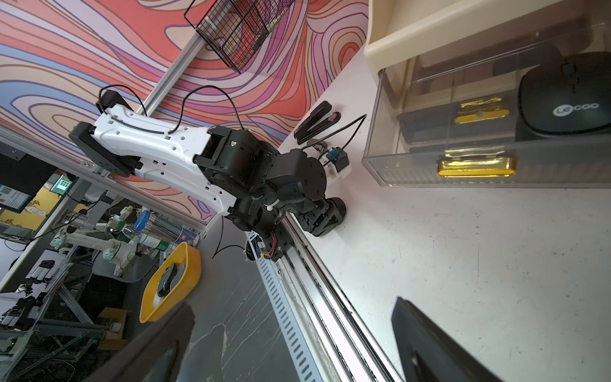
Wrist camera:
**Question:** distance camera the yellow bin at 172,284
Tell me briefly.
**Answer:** 67.4 cm or so.

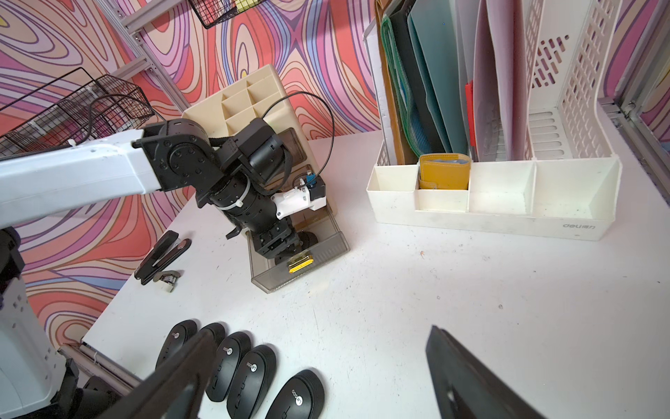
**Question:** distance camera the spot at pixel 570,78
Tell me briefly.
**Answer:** 48.0 cm or so.

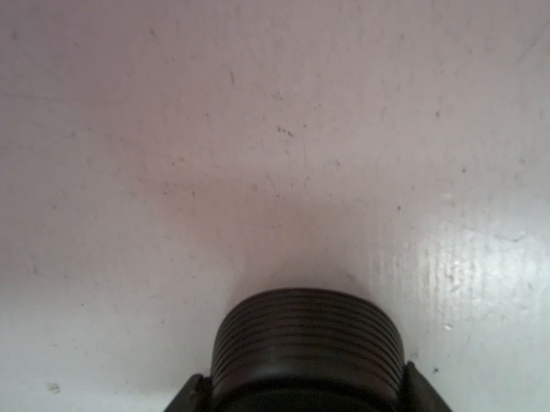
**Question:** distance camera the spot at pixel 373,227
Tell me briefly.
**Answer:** 8.9 cm or so.

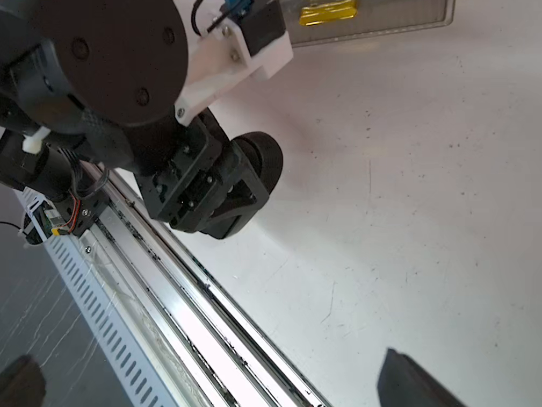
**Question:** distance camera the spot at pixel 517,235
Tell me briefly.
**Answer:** 33.9 cm or so.

